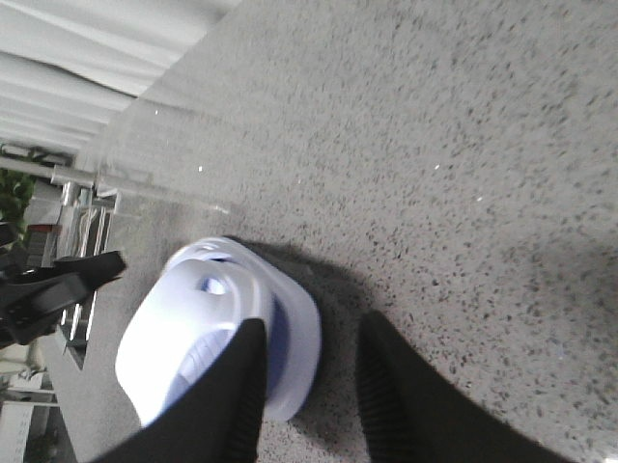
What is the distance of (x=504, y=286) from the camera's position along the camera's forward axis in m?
0.193

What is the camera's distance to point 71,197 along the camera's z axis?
1.108 metres

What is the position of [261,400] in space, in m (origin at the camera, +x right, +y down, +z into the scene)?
(-0.011, 0.039, 0.104)

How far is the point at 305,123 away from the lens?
355mm

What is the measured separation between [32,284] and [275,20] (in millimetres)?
316

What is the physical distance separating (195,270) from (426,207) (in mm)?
134

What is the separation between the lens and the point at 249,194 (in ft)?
1.363

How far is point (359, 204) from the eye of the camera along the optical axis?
0.282 m

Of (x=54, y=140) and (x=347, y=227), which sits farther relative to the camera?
(x=54, y=140)

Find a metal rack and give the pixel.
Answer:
[88,213]

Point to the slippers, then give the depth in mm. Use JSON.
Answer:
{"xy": [184, 329], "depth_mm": 245}

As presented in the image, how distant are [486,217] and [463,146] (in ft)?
0.128

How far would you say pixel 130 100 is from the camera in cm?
95.1

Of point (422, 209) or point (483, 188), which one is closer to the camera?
point (483, 188)

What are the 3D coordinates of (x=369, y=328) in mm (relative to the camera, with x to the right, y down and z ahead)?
(12, 24, 104)

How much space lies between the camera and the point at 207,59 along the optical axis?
1.964 ft

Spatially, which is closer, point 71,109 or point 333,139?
point 333,139

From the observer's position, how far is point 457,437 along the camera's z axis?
0.217 feet

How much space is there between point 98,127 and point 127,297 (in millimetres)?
689
